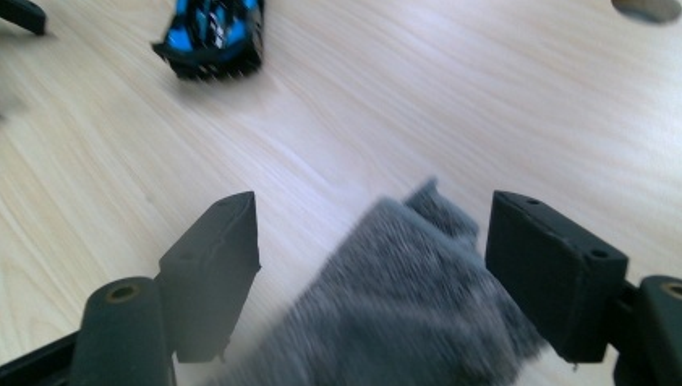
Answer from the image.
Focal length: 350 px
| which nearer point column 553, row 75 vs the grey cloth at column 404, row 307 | grey cloth at column 404, row 307 |
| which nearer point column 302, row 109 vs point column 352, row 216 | point column 352, row 216 |
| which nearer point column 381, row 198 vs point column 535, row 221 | point column 535, row 221 |
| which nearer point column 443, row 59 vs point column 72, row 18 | point column 443, row 59 |
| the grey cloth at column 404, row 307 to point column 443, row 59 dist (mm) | 181 |
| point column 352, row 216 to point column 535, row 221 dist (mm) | 125 |
